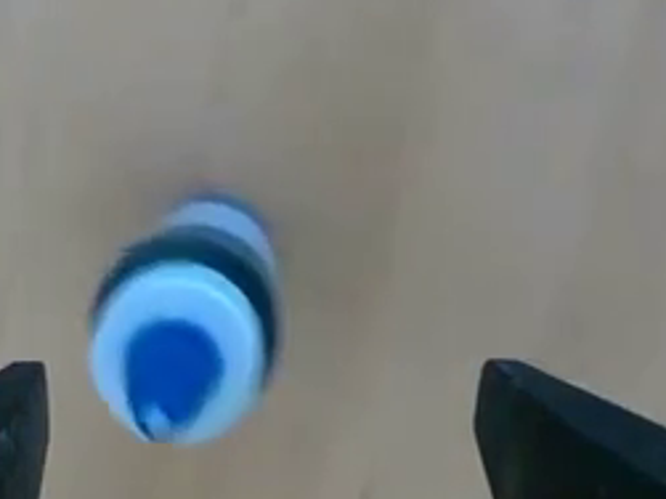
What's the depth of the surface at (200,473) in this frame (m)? 0.236 m
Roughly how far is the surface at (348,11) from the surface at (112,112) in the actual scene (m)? 0.065 m
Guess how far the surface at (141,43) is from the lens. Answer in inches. 8.5 in
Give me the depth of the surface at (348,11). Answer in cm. 22.1 cm
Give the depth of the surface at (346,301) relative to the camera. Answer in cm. 23.3 cm
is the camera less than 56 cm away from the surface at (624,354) yes
